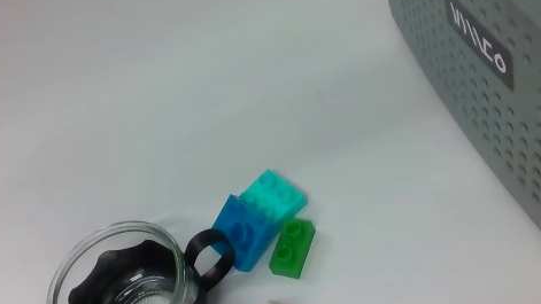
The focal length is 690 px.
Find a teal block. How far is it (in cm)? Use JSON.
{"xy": [271, 195], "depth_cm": 39.9}
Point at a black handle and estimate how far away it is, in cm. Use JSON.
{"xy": [209, 238], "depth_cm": 36.2}
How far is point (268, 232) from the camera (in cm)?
38.3
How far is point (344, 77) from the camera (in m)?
0.448
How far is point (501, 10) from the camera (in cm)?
26.2
